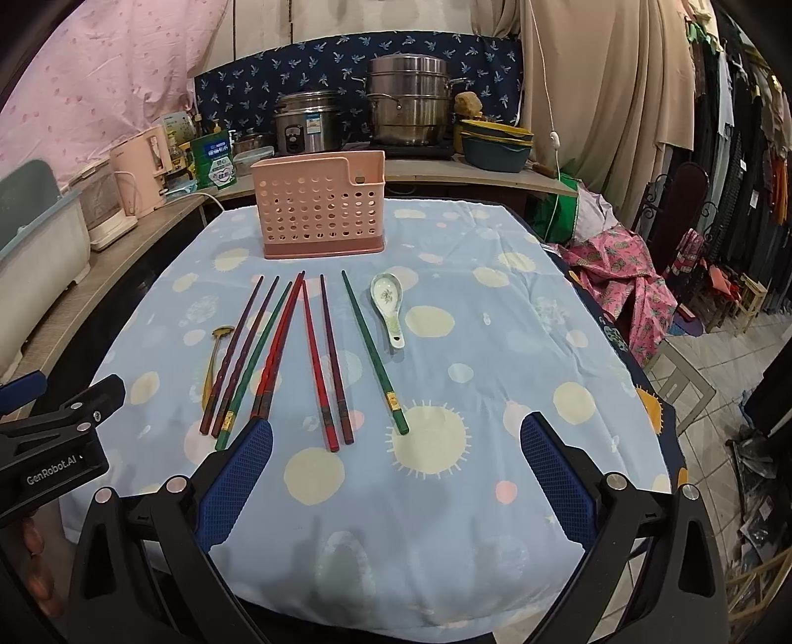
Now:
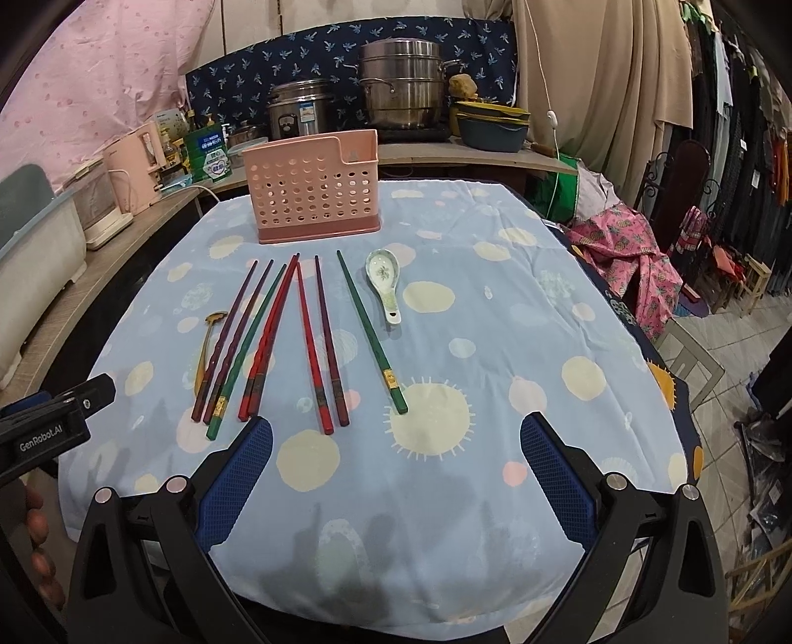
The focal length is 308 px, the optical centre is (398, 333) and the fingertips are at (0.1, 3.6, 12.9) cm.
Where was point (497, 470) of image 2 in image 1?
[490, 489]
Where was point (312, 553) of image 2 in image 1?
[312, 562]
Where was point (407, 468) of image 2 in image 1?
[407, 485]
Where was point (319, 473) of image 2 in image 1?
[324, 488]
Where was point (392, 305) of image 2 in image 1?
[395, 329]
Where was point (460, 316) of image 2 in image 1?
[459, 342]
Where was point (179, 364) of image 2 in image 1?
[186, 377]
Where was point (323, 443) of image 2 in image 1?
[329, 460]
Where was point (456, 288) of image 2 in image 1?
[455, 313]
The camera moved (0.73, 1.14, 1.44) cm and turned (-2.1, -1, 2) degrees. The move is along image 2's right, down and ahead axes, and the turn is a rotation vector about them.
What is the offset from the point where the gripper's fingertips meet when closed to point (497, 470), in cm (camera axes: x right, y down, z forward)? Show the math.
Same point in image 1: (490, 489)
Lens distortion: too large to triangulate
Depth ≈ 18.7 cm
Right of the camera ≈ 6.8 cm
Down from the camera ≈ 9.4 cm
From the fingertips = (right, down, depth) - fingertips = (6.8, 9.4, 18.7) - (0.1, 3.6, 12.9) = (6.7, 5.8, 5.8) cm
Between the fingers? no
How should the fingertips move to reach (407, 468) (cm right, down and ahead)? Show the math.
Same point in image 1: (407, 485)
Lens distortion: small
Without the rotation = (407, 485) rotated by (2.1, 1, -2) degrees = (417, 471)
Parallax in x = 417 - 407 = 10 px
Pixels from centre = 417 - 398 = 19 px
Depth = (focal length · move right - pixels from centre · move ahead) / parallax = (308 · 0.73 - 19 · 1.44) / 10 = (224.84 - 27.36) / 10 = 197.48 / 10 = 19.7 cm
Right of the camera ≈ 0.7 cm
Down from the camera ≈ 9.3 cm
From the fingertips = (right, down, depth) - fingertips = (0.7, 9.3, 19.7) - (0.1, 3.6, 12.9) = (0.6, 5.7, 6.8) cm
Between the fingers? no
